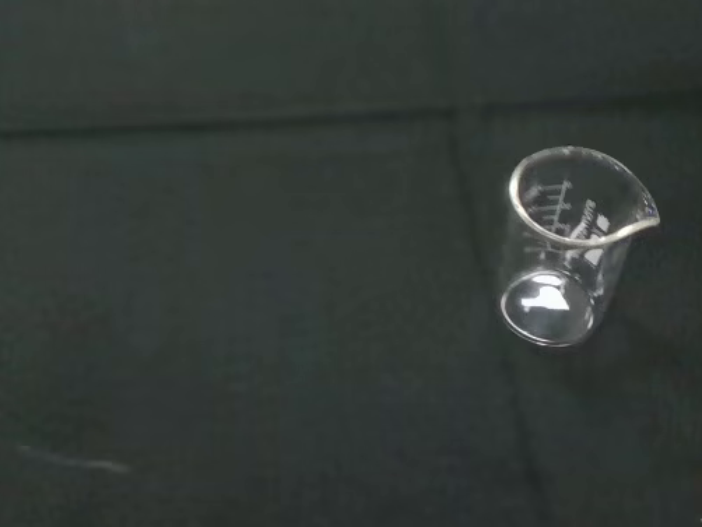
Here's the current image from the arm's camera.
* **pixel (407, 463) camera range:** 466 mm.
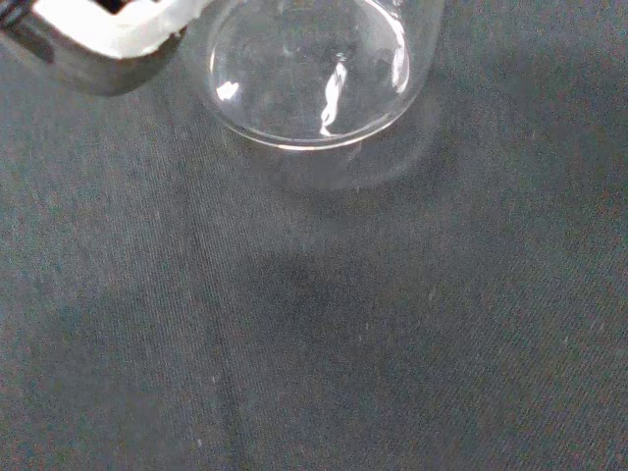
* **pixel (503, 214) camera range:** 188 mm.
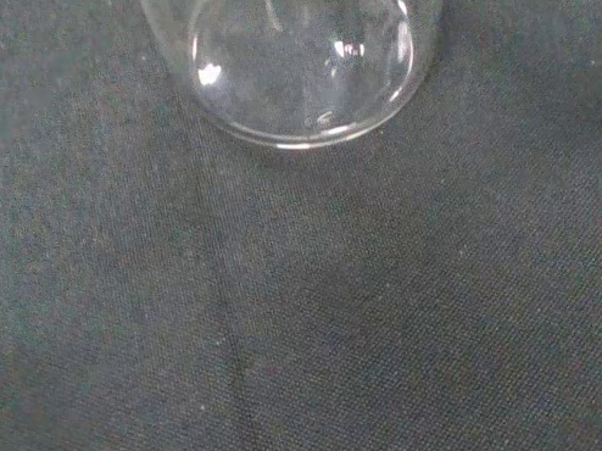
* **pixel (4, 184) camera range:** 201 mm.
